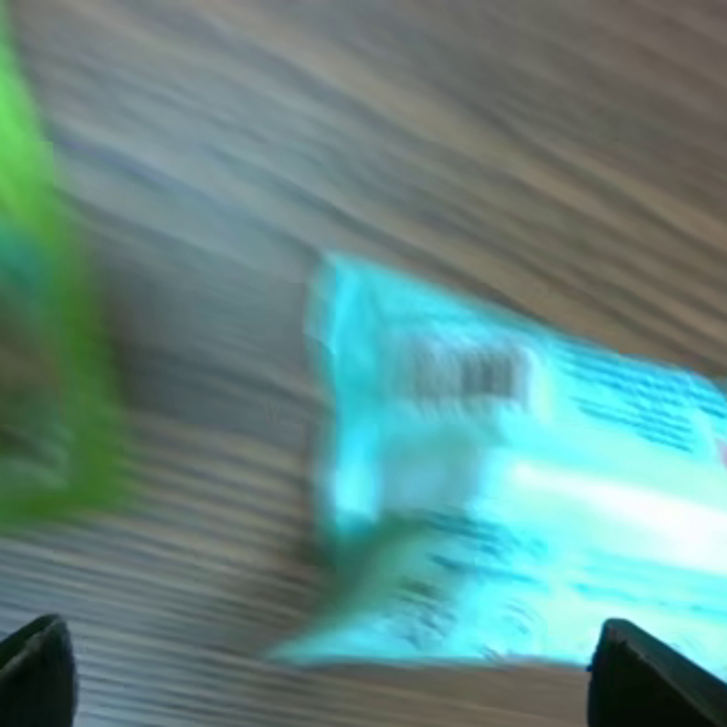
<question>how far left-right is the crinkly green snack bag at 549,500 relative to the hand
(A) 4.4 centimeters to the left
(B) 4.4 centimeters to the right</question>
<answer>B</answer>
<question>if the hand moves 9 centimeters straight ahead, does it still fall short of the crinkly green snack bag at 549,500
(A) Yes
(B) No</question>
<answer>B</answer>
